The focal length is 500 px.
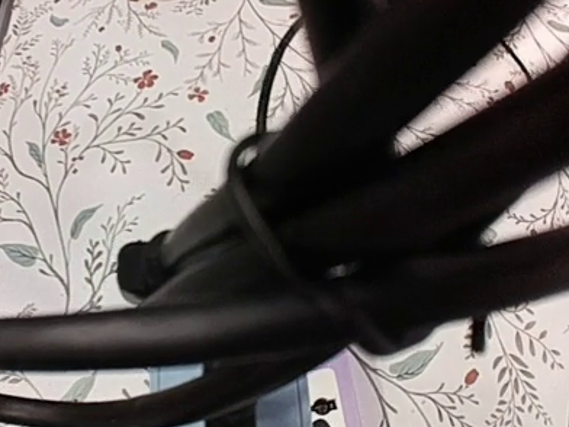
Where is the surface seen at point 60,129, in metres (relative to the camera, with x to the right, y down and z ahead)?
(-0.161, -0.060, 0.328)

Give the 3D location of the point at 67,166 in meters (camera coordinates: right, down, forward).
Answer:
(-0.146, -0.031, 0.311)

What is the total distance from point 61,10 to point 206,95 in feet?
0.648

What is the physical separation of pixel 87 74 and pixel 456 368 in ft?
1.085

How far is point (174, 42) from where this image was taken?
37.3 centimetres

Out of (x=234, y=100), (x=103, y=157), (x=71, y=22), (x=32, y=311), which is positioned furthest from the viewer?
(x=71, y=22)

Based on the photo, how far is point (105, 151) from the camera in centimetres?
31.7

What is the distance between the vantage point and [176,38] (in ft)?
1.231

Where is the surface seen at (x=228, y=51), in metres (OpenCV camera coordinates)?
(-0.042, -0.124, 0.365)

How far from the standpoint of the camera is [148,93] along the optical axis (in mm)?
344

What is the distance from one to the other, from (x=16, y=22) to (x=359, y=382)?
1.414 feet

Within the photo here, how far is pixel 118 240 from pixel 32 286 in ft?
0.197

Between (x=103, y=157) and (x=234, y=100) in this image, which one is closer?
(x=103, y=157)

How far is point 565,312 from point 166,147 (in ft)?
0.887

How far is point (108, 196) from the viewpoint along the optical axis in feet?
0.979

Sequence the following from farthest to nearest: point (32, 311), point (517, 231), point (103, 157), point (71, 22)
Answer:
point (71, 22)
point (103, 157)
point (517, 231)
point (32, 311)

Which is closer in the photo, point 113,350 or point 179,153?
point 113,350

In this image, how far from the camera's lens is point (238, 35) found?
0.376 m

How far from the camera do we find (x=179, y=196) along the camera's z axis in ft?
0.977

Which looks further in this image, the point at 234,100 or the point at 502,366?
the point at 234,100

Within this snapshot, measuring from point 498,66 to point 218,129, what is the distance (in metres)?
0.225

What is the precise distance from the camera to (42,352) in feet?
0.163

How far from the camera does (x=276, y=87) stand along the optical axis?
0.344 m
